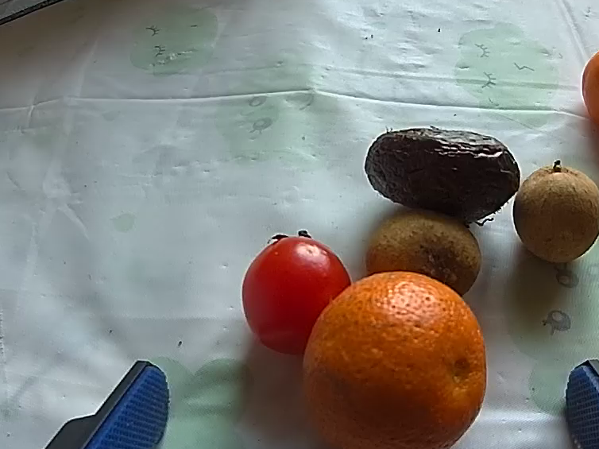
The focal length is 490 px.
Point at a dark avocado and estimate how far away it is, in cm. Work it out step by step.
Position in the image: (463, 174)
Opposite edges: (369, 147), (515, 191)
Size in the image = √((515 − 369)² + (191 − 147)²) = 152 px
True size ≈ 4.0 cm
Distance from the camera = focal length × true size / size in the image = 490 × 4.0 / 152 = 12.9 cm
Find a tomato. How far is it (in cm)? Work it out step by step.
Position in the image: (295, 278)
Opposite edges: (256, 337), (320, 244)
Size in the image = √((320 − 256)² + (337 − 244)²) = 113 px
True size ≈ 2.6 cm
Distance from the camera = focal length × true size / size in the image = 490 × 2.6 / 113 = 11.3 cm
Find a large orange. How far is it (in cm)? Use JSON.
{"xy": [392, 361], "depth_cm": 8.2}
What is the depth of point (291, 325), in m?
0.107
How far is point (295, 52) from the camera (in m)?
0.197
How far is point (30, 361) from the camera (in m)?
0.115
